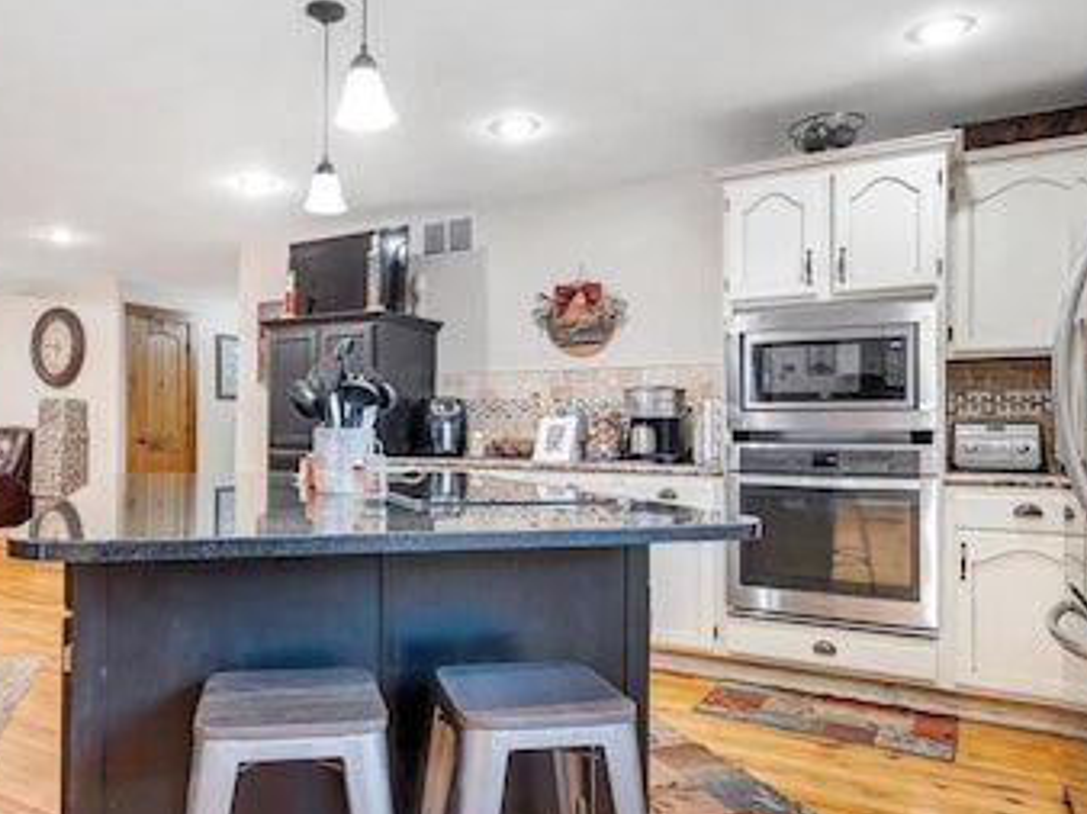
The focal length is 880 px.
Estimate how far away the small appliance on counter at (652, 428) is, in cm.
389.5
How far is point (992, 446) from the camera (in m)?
3.05
